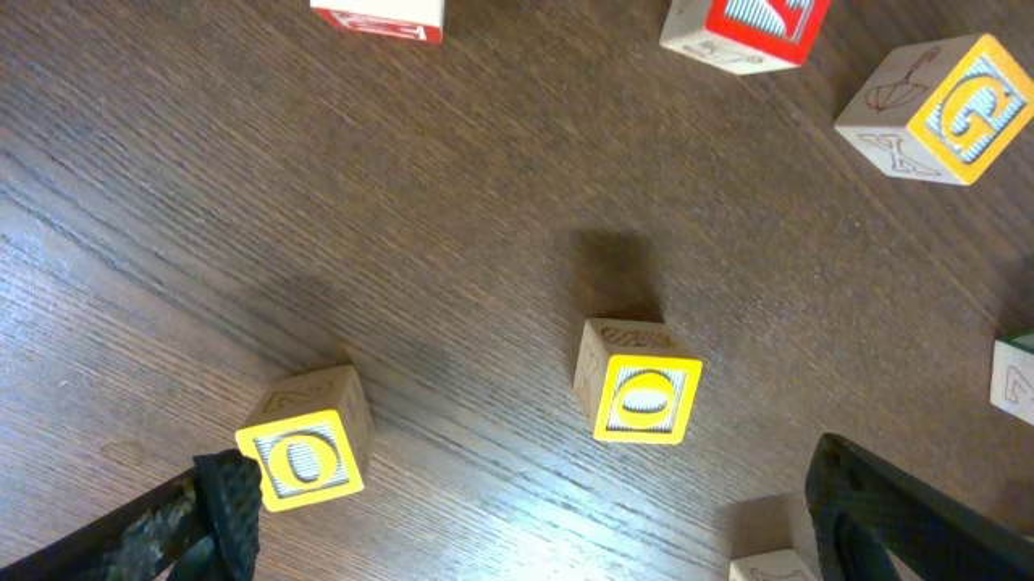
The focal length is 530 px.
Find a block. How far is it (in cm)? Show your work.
Location: (934, 115)
Edge pixels: (886, 58), (995, 156)
Apparent size = sqrt((995 - 886)**2 + (156 - 58)**2) = 147 px
True size ~ 4.3 cm
Distance from the camera = focal length * true size / apparent size = 530 * 4.3 / 147 = 15.5 cm
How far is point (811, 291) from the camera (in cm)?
19.3
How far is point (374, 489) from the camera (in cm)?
19.7
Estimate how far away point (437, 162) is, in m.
0.164
